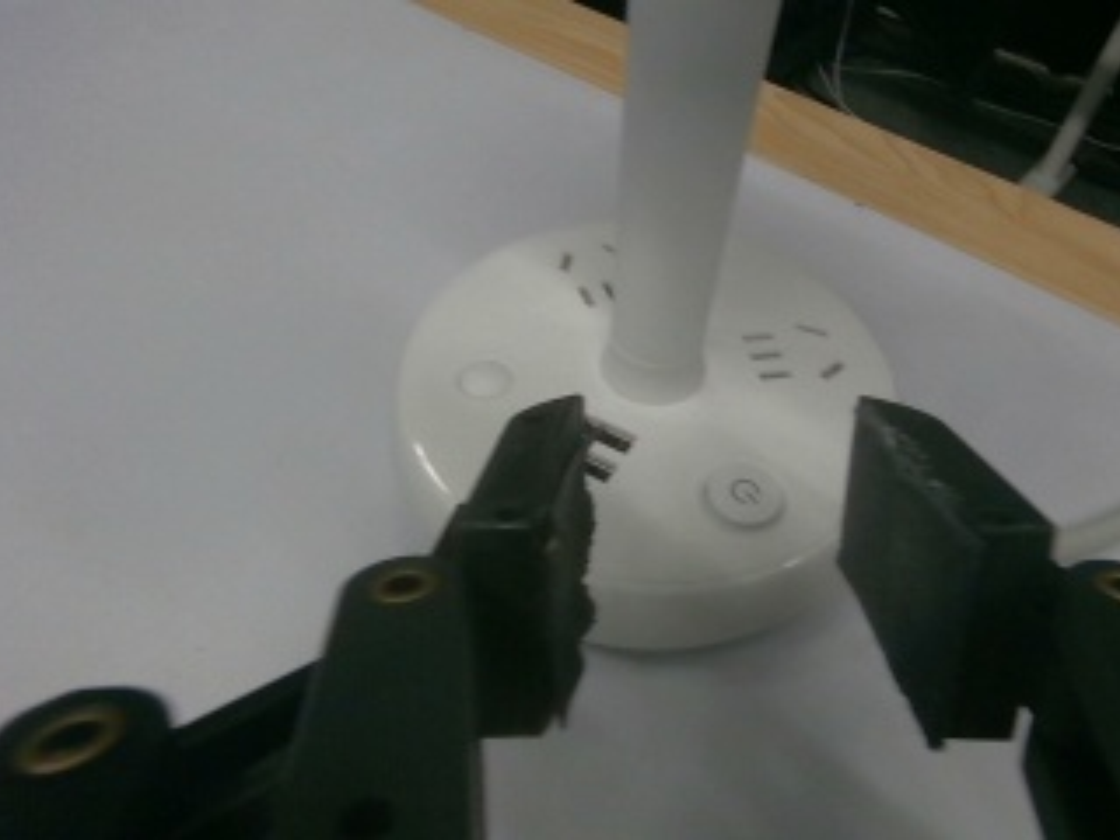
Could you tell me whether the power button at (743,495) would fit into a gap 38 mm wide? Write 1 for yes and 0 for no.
1
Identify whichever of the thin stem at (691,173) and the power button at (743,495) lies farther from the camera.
The more distant is the power button.
